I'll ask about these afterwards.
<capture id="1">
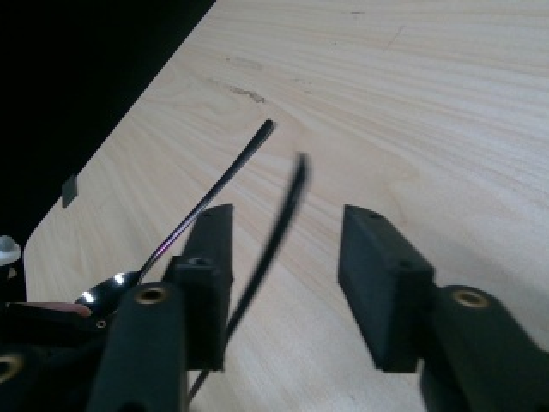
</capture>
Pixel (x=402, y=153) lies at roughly 17.6 centimeters from the camera.
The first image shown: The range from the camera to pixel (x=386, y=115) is 19.2 centimeters.
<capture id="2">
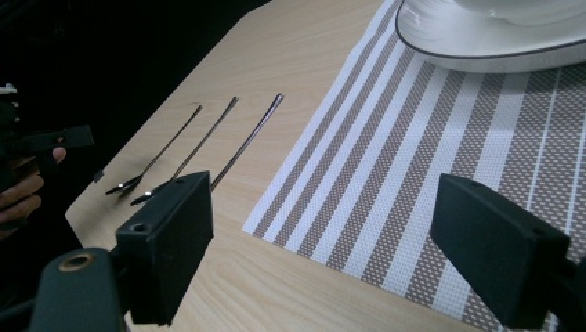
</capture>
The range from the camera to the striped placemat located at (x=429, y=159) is 16.8 centimeters.
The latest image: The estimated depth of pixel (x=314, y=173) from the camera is 21.7 centimeters.
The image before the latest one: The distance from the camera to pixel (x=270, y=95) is 26.1 centimeters.
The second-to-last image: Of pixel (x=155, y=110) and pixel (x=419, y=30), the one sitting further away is pixel (x=155, y=110).
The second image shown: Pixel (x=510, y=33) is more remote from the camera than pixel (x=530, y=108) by 2.9 centimeters.
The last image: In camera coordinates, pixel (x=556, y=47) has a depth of 13.0 centimeters.
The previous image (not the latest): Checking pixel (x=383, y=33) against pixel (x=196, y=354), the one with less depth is pixel (x=196, y=354).
